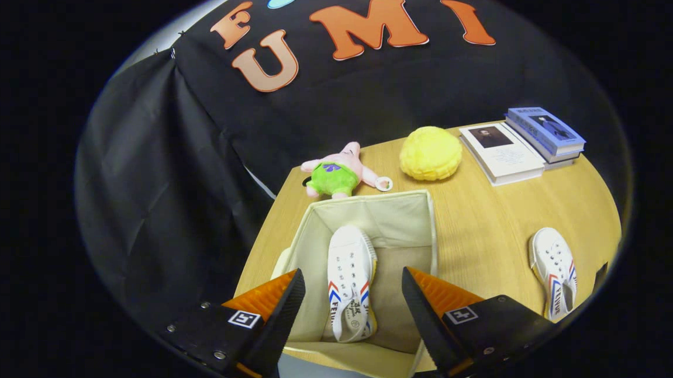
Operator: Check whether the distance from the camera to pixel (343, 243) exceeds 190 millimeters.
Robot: yes
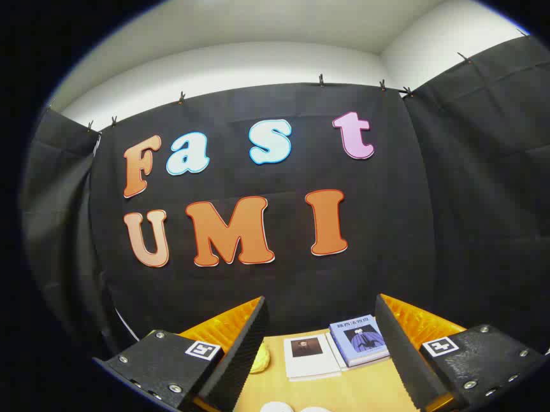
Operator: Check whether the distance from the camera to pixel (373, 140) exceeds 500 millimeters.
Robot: yes
